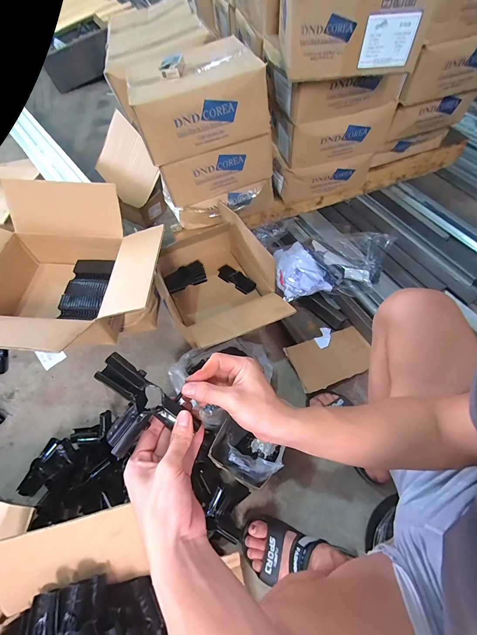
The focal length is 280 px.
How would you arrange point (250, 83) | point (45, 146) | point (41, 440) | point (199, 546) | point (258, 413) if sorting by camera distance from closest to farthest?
point (199, 546) → point (258, 413) → point (250, 83) → point (41, 440) → point (45, 146)

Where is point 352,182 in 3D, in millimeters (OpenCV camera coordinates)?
(402, -476, 1004)

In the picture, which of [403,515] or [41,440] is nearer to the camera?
[403,515]

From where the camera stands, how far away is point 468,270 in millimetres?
932

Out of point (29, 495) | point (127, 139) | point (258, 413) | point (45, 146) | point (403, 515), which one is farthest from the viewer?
point (45, 146)

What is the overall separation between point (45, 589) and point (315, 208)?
124.0 centimetres

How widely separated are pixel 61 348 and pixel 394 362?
61.7 centimetres

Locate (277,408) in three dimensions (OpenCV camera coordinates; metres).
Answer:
(0.046, 0.107, 0.334)

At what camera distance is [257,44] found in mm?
828

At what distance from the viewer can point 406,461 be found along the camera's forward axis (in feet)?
1.18

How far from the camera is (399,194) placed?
3.662ft

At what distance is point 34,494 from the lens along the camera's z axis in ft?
2.27

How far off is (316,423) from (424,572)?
272 millimetres

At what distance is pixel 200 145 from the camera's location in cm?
70.3

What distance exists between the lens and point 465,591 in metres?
0.30

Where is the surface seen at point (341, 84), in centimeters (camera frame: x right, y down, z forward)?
(24.6, -55.8, 68.3)

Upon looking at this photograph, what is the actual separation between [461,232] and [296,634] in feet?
3.92

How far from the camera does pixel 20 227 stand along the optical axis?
767 millimetres

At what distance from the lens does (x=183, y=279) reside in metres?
0.96

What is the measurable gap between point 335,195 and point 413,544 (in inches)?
39.90

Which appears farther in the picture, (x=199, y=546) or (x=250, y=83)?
(x=250, y=83)

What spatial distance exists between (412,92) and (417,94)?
0.03 metres

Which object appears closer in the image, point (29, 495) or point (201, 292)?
point (29, 495)
